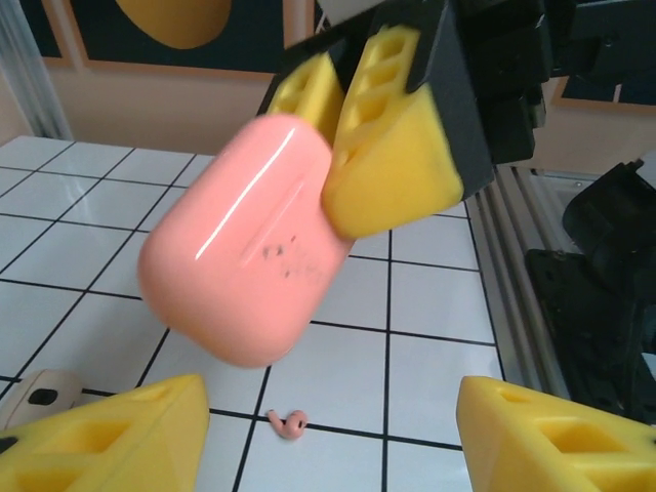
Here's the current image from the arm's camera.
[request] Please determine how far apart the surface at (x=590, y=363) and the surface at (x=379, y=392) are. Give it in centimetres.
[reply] 18.7 cm
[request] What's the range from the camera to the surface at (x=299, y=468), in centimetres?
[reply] 28.3 cm
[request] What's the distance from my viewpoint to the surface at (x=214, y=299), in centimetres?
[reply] 7.8 cm
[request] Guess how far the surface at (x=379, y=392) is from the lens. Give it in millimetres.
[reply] 331 mm
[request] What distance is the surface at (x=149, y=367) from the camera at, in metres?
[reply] 0.340 m
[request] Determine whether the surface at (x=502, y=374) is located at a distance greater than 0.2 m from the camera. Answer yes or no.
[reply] Yes
